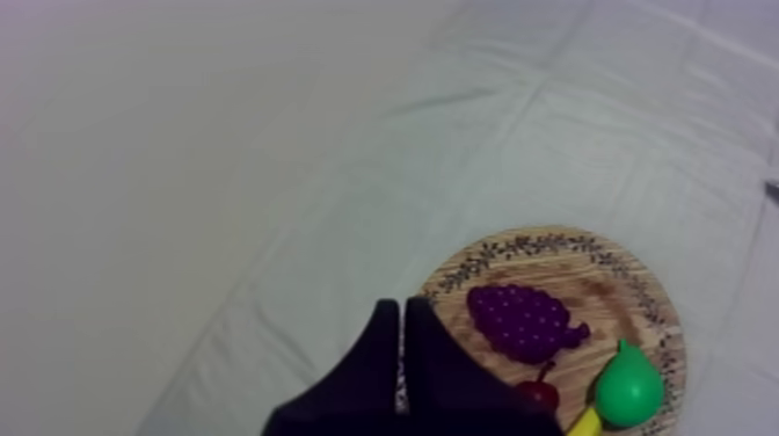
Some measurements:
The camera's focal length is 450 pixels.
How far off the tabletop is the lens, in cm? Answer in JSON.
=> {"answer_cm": 49.3}
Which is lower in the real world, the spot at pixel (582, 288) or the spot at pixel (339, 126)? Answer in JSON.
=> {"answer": "spot at pixel (582, 288)"}
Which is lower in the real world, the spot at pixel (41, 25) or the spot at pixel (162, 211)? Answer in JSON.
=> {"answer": "spot at pixel (162, 211)"}
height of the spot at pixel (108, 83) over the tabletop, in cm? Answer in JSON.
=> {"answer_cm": 32.5}
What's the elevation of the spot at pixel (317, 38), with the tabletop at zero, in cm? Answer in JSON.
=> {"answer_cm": 16.1}
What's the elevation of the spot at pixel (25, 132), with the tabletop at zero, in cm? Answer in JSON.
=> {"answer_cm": 36.7}
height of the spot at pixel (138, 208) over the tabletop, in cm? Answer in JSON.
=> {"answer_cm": 20.3}
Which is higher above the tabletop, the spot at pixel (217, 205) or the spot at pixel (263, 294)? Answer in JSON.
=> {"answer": "spot at pixel (217, 205)"}
